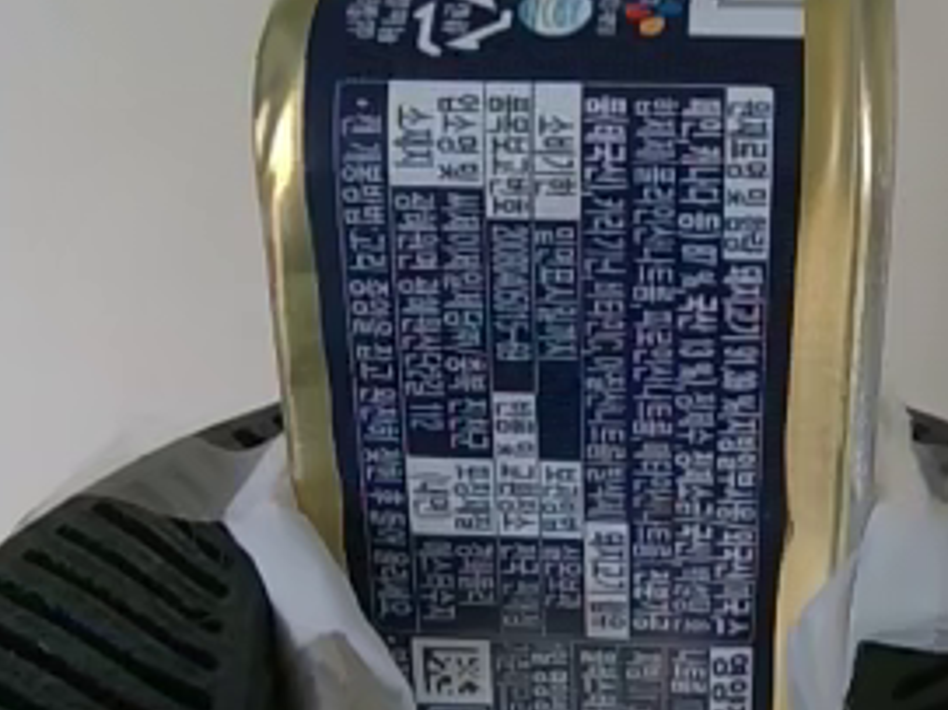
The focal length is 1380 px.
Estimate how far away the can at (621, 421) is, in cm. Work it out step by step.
True span ≈ 4.3 cm
Edges: (288, 421), (872, 421)
Span in pixels = 872 − 288 = 584 px
Distance = focal length × true span ÷ span in pixels = 1380 × 4.3 ÷ 584 = 10.2 cm
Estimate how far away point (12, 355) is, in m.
0.26
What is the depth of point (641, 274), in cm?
9.7
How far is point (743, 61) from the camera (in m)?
0.09
